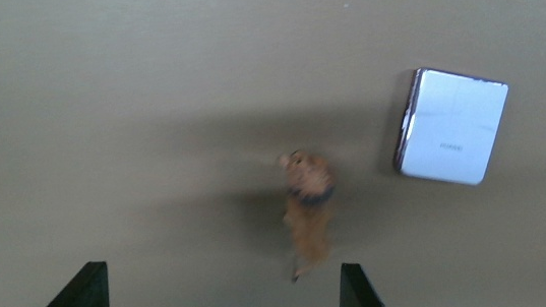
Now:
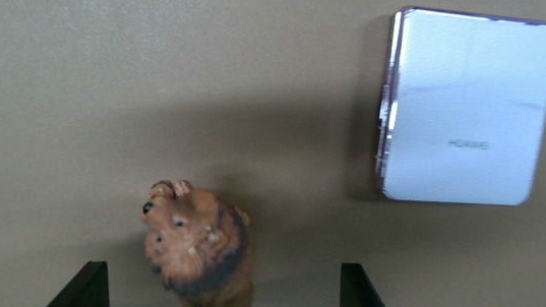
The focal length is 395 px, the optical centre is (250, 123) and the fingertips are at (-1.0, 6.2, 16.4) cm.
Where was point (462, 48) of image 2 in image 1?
[452, 93]
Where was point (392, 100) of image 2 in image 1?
[411, 118]
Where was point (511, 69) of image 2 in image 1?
[479, 107]
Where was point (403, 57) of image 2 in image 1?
[419, 95]
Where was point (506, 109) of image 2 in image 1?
[474, 129]
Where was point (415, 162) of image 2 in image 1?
[420, 155]
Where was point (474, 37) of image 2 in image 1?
[459, 87]
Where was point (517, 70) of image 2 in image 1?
[482, 107]
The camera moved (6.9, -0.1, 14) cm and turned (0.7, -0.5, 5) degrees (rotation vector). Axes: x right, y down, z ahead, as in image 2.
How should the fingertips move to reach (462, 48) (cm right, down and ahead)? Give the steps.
Match in image 1: (452, 93)
Lens distortion: small
Without the rotation = (452, 93) rotated by (-0.7, 0.5, -5) degrees = (453, 80)
Disparity in y = 80 − 48 = 32 px
Pixels from centre = 80 − 123 = -43 px
Depth = (focal length × move down − pixels from centre × move ahead) ÷ disparity = (395 × (-0.1) − (-43) × 14) ÷ 32 = (-39.5 − (-602)) ÷ 32 = 562.5 ÷ 32 = 17.6 cm
Right of the camera = (x − centre x) × depth ÷ focal length = (462 − 250) × 17.6 ÷ 395 = 9.4 cm
Down from the camera = (y − centre y) × depth ÷ focal length = (48 − 123) × 17.6 ÷ 395 = -3.3 cm
From the fingertips = (right, down, depth) − fingertips = (9.4, -3.3, 17.6) − (-1.0, 6.2, 16.4) = (10.4, -9.5, 1.2) cm
Between the fingers? no
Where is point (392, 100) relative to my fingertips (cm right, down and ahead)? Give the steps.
Match in image 1: (411, 118)
Lens distortion: small, but the point shifts too little to triangulate reliably
Depth by eye ≈ 18.0 cm
Right of the camera = (x − centre x) × depth ÷ focal length = (392 − 250) × 18.0 ÷ 395 = 6.5 cm
Down from the camera = (y − centre y) × depth ÷ focal length = (100 − 123) × 18.0 ÷ 395 = -1.0 cm
From the fingertips = (right, down, depth) − fingertips = (6.5, -1.0, 18.0) − (-1.0, 6.2, 16.4) = (7.5, -7.2, 1.6) cm
Between the fingers? no
